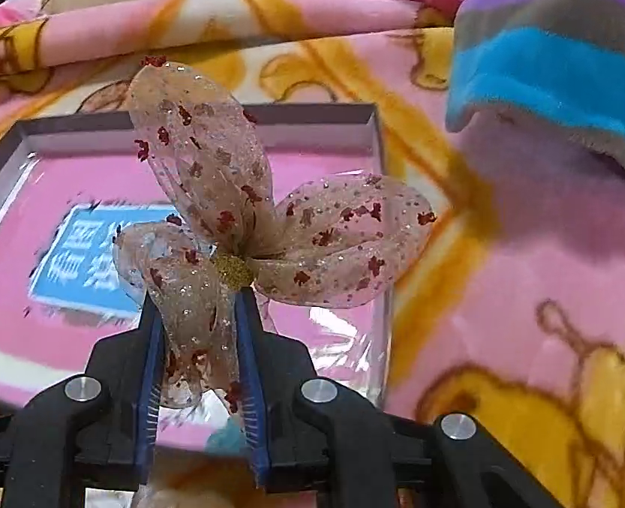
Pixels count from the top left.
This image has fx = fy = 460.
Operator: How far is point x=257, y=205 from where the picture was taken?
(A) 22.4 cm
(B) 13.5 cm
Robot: (B)
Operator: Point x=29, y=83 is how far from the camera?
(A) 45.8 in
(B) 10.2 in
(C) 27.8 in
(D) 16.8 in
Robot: (D)
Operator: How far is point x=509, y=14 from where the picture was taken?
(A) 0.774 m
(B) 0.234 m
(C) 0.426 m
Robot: (B)
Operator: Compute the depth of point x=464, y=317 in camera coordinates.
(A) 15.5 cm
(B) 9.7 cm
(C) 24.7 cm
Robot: (C)
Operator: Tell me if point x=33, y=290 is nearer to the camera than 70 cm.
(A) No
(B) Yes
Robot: (B)
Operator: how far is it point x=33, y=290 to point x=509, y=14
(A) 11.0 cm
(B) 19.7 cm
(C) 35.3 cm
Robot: (C)
